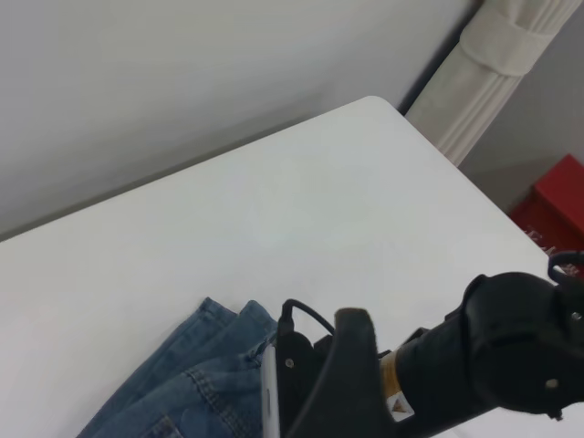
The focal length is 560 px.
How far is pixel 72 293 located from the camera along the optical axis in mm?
571

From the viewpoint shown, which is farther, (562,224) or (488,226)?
(562,224)

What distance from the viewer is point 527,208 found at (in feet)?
5.20

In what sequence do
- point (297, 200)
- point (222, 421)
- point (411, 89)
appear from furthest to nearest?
point (411, 89) > point (297, 200) > point (222, 421)

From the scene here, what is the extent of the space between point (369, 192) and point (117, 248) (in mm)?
365

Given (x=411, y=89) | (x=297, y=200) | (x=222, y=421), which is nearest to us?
(x=222, y=421)

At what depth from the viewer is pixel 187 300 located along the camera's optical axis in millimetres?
610

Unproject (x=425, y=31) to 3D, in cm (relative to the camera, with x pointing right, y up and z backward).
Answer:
(26.8, 40.9, -118.6)

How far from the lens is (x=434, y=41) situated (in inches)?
49.93

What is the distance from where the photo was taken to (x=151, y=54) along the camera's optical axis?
66.1 centimetres

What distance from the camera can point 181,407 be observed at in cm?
51.1

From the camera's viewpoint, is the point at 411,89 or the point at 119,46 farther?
the point at 411,89

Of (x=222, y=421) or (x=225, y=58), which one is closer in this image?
(x=222, y=421)

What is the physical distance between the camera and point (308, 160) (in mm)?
809

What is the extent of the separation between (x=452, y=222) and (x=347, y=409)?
77.8 centimetres

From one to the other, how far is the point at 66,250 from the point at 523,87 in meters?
1.38

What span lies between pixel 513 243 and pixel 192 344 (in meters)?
0.52

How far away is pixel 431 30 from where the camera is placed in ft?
3.94

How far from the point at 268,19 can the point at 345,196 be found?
26.5 centimetres

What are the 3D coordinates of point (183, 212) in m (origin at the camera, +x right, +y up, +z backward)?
(-0.139, 0.016, -0.679)

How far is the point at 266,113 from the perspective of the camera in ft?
3.17

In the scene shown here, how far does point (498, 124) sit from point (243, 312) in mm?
1324

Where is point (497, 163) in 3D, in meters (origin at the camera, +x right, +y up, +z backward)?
(0.621, 0.193, -1.750)
